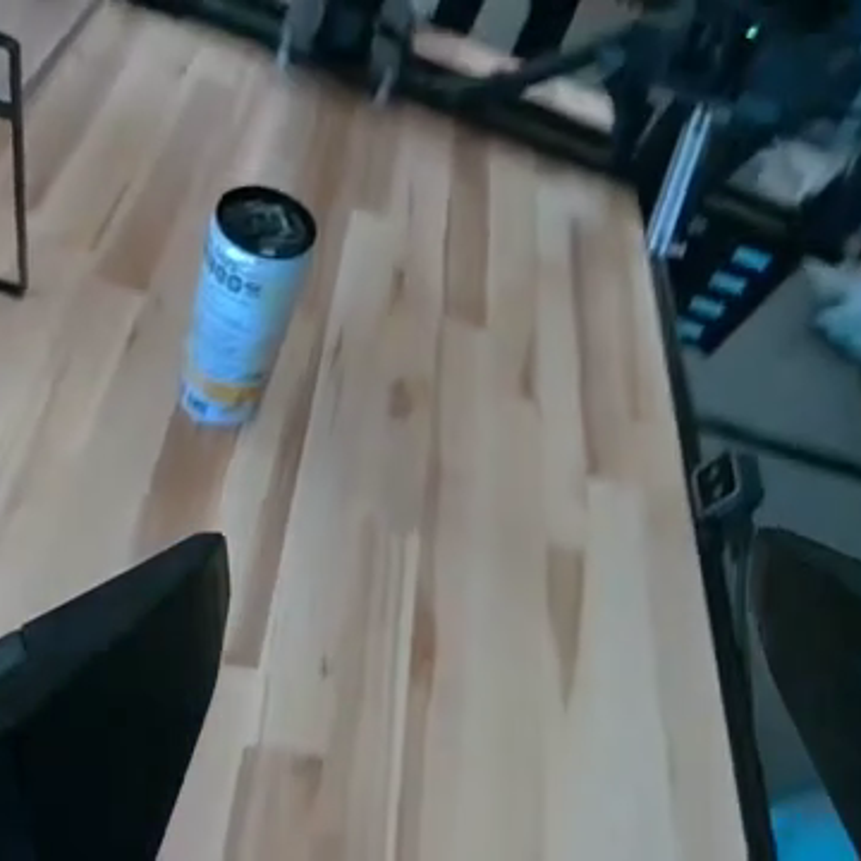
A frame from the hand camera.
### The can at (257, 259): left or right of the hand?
Left.

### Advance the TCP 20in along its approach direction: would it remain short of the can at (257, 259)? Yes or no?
No.

